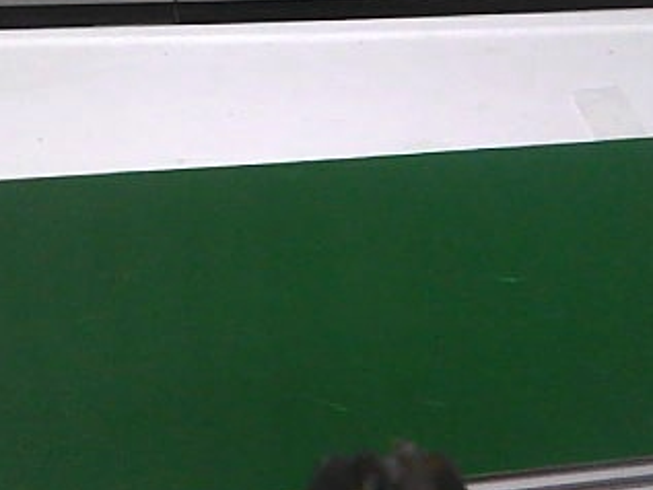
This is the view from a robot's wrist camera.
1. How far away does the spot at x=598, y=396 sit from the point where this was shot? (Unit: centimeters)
Roughly 32.3cm.
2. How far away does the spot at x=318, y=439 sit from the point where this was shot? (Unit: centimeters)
Roughly 31.0cm.
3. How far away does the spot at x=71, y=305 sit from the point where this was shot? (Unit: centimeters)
Roughly 34.7cm.
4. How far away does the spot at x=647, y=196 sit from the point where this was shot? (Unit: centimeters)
Roughly 39.2cm.
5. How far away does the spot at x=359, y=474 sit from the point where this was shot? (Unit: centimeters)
Roughly 10.6cm.
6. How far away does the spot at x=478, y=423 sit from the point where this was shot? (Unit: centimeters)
Roughly 31.5cm.
